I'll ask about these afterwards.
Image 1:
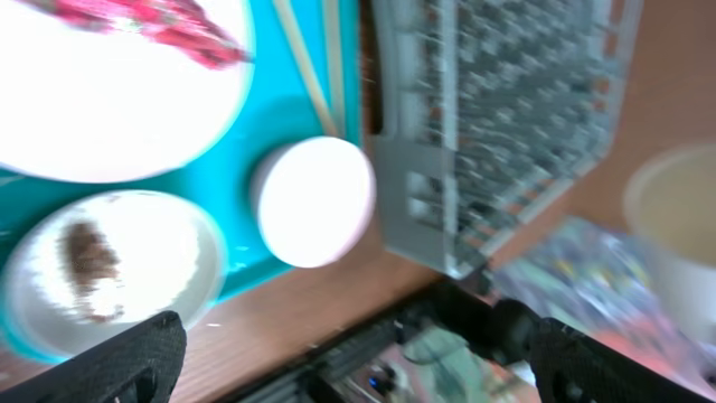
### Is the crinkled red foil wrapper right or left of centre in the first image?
left

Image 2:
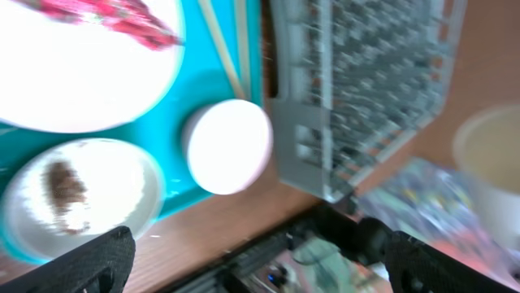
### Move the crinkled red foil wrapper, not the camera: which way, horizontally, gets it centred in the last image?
right

